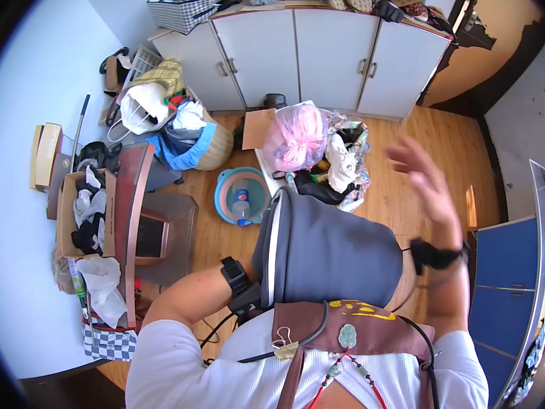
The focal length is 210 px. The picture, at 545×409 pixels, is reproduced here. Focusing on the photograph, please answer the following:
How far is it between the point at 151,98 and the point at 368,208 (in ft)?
4.547

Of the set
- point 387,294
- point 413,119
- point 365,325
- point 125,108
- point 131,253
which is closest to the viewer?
point 365,325

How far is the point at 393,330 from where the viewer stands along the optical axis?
7.65 inches

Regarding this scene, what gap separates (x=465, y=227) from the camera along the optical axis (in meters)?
1.007

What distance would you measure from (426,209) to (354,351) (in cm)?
21.3

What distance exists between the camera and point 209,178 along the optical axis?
143.0 centimetres

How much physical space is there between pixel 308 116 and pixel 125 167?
2.764 feet

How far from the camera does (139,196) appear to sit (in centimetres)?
71.8

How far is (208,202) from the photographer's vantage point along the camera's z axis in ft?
4.485

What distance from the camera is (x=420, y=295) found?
0.964ft

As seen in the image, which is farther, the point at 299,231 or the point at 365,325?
the point at 299,231

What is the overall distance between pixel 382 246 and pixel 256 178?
1.126m

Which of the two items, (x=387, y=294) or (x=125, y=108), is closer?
(x=387, y=294)

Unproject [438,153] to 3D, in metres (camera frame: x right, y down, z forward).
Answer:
(1.238, -0.389, 1.175)

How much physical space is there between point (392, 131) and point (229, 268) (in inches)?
57.39

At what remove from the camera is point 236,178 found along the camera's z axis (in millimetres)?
1311

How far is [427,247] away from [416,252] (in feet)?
0.075

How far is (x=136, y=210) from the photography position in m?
0.707

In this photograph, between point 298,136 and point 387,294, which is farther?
point 298,136

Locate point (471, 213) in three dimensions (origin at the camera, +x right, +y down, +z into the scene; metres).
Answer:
(1.460, 0.063, 1.011)

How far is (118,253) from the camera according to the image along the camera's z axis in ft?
2.095

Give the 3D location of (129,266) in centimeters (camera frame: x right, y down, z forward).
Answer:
(-56.1, 23.6, 64.6)

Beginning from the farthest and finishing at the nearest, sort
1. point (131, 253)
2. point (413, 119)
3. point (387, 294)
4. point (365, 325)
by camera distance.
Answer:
1. point (413, 119)
2. point (131, 253)
3. point (387, 294)
4. point (365, 325)
